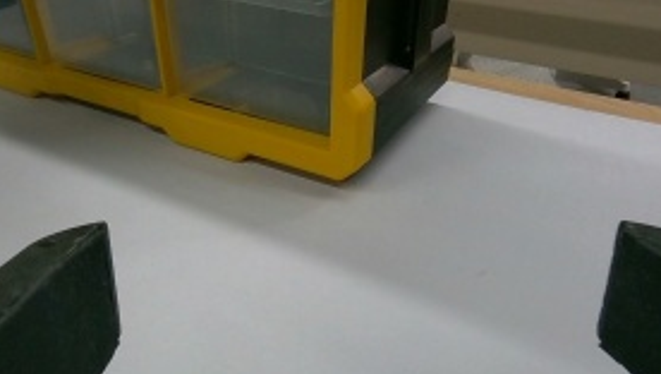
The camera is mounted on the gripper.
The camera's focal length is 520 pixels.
### Relative to the camera, is pixel (x=549, y=15) farther off than pixel (x=575, y=154)?
A: Yes
B: No
A

### Distance of pixel (x=549, y=15) relative to pixel (x=575, y=154)?
A: 110cm
B: 196cm
A

### distance from camera to pixel (x=367, y=315)?
A: 9cm
B: 20cm
B

### What's the z-distance of pixel (x=317, y=171) from the camera?
A: 41cm
B: 27cm
B

### How far away from the viewer does pixel (x=623, y=281) sit?
A: 6cm
B: 9cm
B

